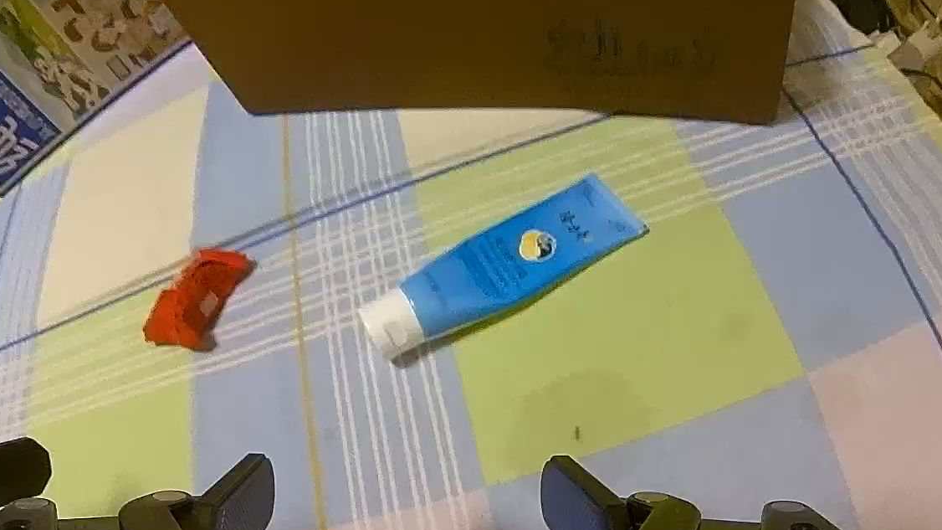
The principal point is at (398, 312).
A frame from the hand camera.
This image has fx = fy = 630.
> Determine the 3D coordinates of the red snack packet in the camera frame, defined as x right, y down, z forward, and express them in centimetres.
(-11.9, -1.2, 34.1)
